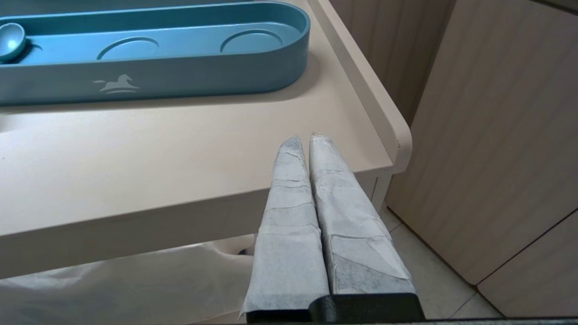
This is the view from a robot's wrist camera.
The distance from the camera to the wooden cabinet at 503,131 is 67.1cm.
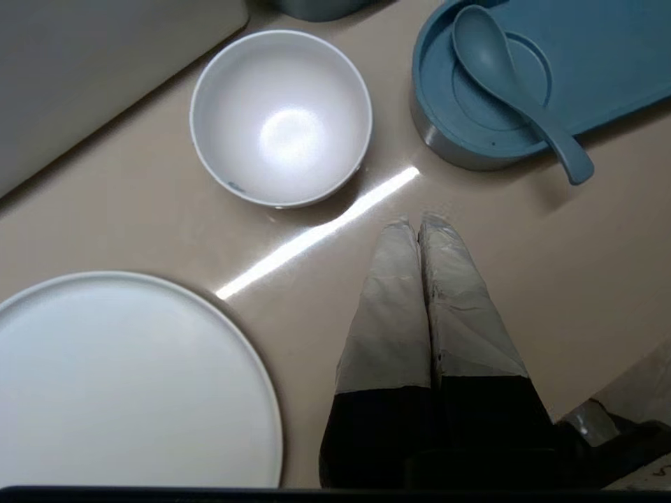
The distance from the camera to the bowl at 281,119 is 34.4cm.
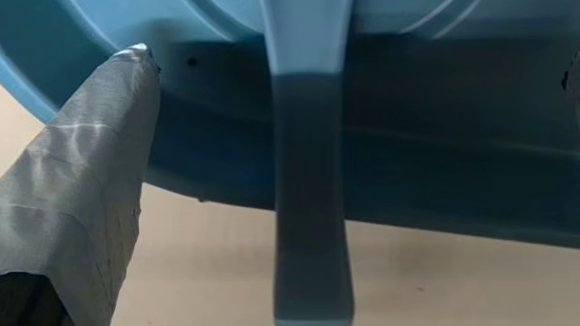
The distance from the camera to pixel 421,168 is 14.9cm.
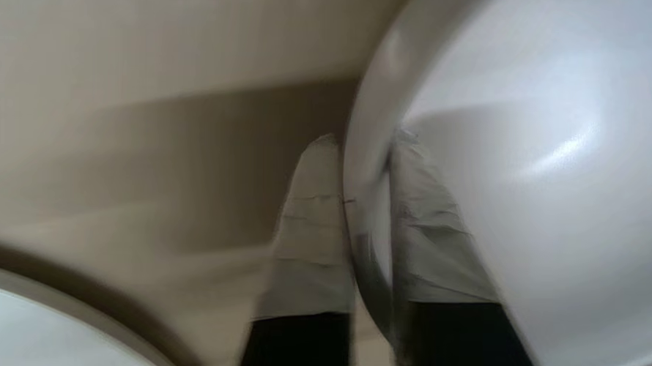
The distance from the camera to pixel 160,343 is 18.7cm.
